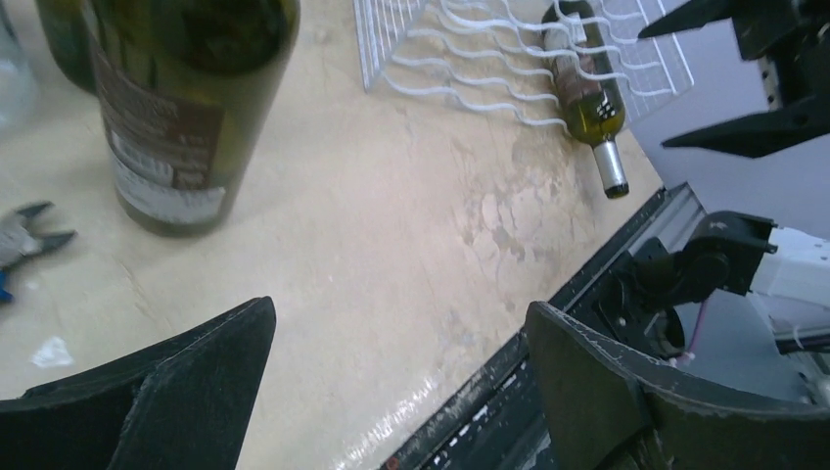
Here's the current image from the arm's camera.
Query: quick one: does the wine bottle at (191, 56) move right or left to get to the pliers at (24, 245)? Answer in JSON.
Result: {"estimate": "left"}
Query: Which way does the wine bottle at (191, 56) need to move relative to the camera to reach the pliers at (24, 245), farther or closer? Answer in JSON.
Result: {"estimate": "farther"}
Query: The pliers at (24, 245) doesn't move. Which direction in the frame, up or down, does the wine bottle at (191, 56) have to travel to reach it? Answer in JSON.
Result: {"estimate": "down"}
